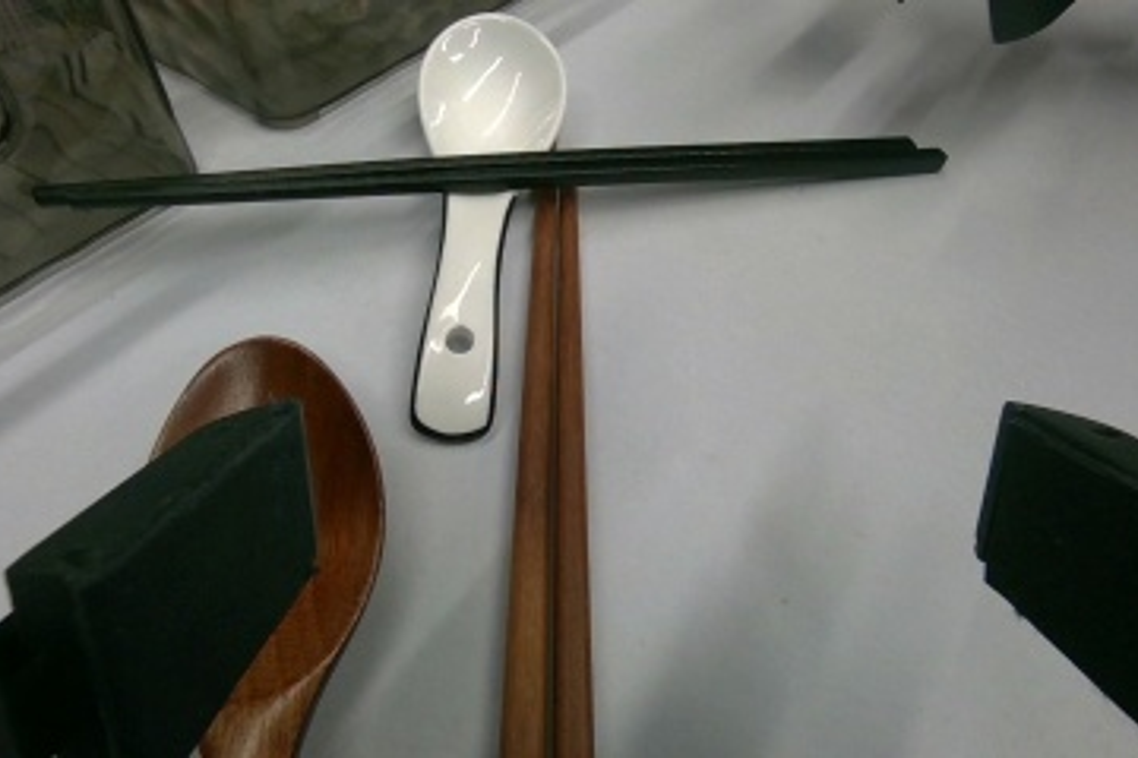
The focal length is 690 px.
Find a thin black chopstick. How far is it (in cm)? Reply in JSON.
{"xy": [883, 156], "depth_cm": 21.1}
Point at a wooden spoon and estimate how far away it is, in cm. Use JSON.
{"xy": [260, 371], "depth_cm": 13.1}
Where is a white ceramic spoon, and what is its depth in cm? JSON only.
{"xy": [494, 74], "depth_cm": 20.1}
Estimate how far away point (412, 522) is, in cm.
13.4
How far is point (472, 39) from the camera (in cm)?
20.3
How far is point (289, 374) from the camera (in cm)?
13.2
